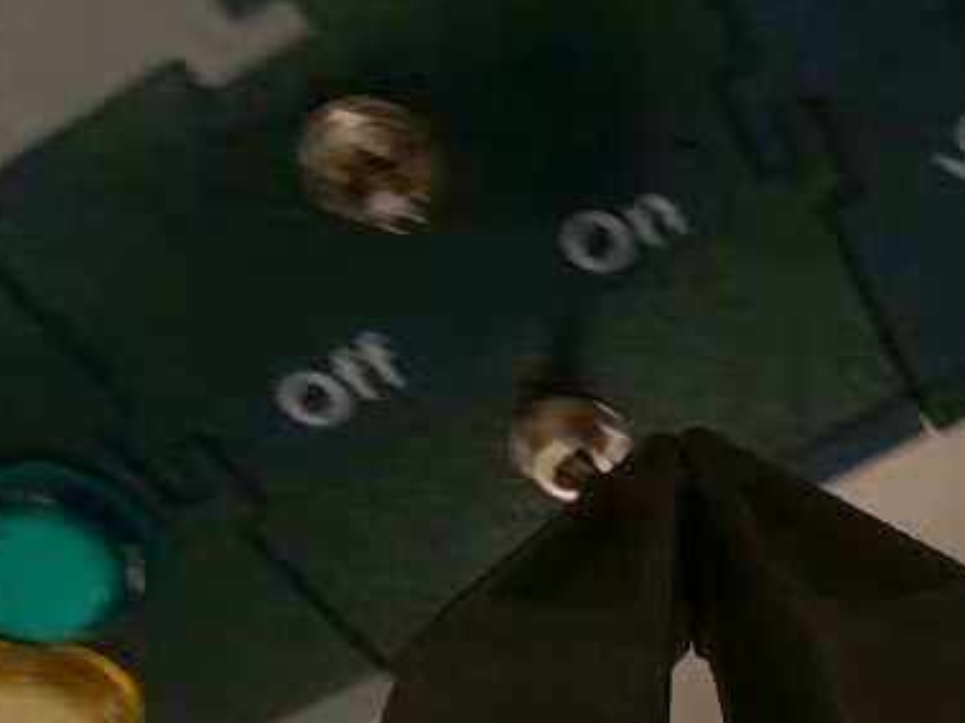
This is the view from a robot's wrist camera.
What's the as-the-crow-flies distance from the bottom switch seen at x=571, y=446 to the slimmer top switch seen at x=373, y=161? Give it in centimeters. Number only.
5.2
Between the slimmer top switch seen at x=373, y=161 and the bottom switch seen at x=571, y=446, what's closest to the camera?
slimmer top switch
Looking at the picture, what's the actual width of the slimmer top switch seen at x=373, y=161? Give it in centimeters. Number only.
1.8
